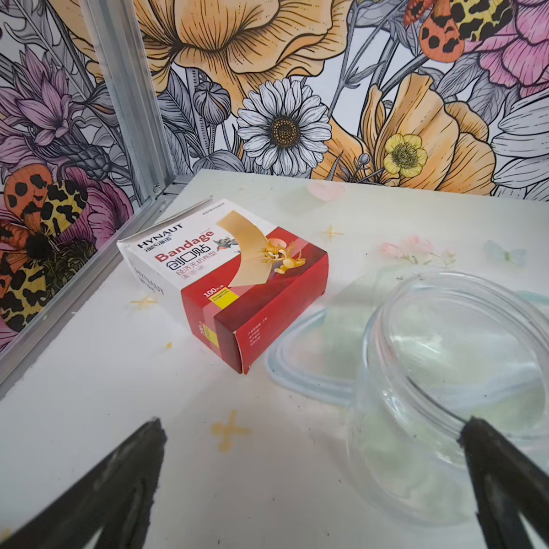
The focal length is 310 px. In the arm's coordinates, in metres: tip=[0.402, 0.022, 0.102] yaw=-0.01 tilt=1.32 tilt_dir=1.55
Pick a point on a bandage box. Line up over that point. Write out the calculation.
Bandage box: at (230, 280)
Spot straight below the gripper: (309, 520)
Offset right in the image: about -0.060 m
Offset up in the image: about 0.121 m
Image right, in the arm's axes = (cos(yaw), sin(yaw)) = (cos(-0.01), sin(-0.01)) = (1.000, -0.010)
Image up, in the arm's axes = (-sin(yaw), cos(yaw)) = (0.010, 1.000)
Move = offset right * image right + offset up * image up = -0.060 * (1.000, -0.010) + 0.121 * (0.010, 1.000) = (-0.059, 0.122) m
Target = tip + move = (0.402, 0.022) + (-0.059, 0.122) = (0.343, 0.144) m
Distance to move = sqrt((-0.059)^2 + 0.122^2) = 0.136 m
Lined up before moving (within 0.02 m)? 0.136 >= 0.02, so no
